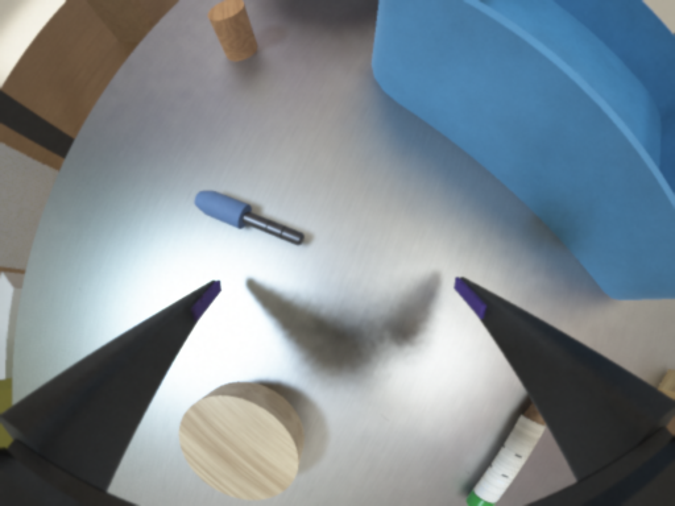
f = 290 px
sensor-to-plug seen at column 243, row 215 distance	130 millimetres
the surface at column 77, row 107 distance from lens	1161 millimetres
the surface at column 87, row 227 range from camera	140 millimetres
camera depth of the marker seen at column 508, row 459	107 millimetres
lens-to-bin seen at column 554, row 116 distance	82 millimetres
